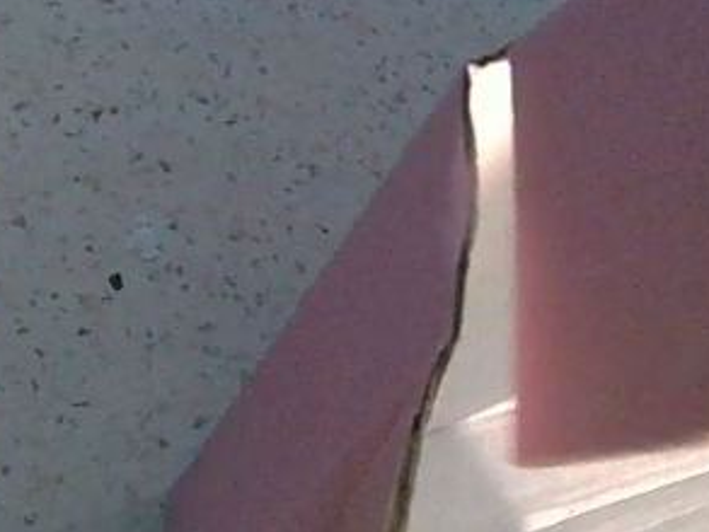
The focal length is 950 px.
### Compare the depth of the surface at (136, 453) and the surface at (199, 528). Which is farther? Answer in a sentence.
The surface at (136, 453) sits farther back.

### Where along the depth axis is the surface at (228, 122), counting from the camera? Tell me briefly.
Roughly 8.8 inches.

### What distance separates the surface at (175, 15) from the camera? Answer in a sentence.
Its depth is about 9.0 inches.

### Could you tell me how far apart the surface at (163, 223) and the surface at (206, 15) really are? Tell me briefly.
2.3 inches

